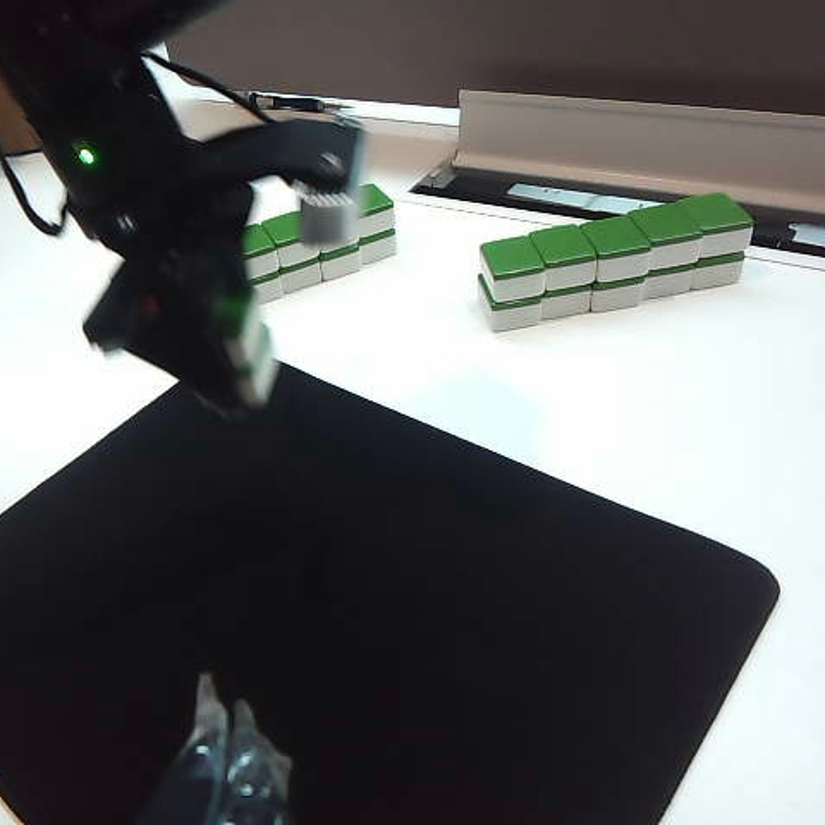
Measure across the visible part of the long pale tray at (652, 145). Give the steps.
Real size ≈ 6.6 cm
Edge pixels: (646, 189), (653, 104)
Apparent size = sqrt((653 - 646)^2 + (189 - 104)^2) = 85 px
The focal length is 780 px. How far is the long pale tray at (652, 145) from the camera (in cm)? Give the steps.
Depth = focal length * real size / apparent size = 780 * 6.6 / 85 = 60.6 cm
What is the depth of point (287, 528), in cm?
41.8
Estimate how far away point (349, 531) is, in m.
0.408
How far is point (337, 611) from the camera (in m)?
0.373
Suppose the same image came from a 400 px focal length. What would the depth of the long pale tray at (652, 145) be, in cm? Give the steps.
Depth = focal length * real size / apparent size = 400 * 6.6 / 85 = 31.1 cm
